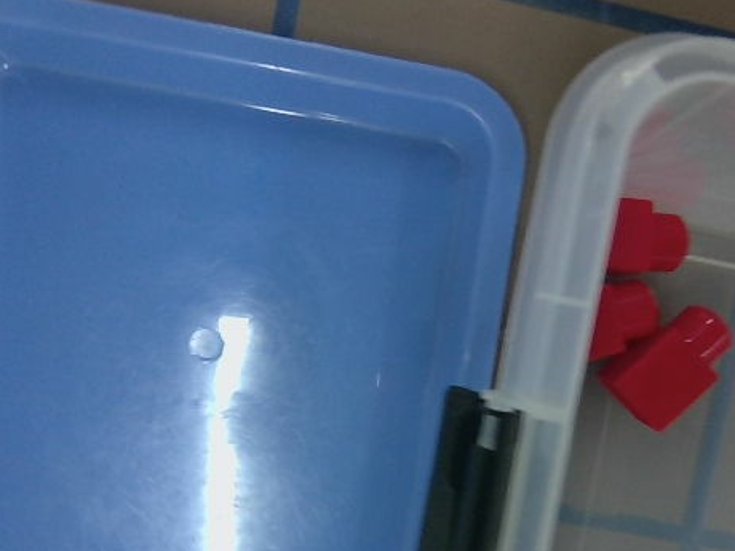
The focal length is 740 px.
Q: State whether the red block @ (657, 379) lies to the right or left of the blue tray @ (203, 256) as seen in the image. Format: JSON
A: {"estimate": "right"}
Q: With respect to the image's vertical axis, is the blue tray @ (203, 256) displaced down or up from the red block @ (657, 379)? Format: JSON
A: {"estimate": "up"}
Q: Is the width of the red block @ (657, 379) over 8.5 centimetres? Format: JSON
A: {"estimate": false}
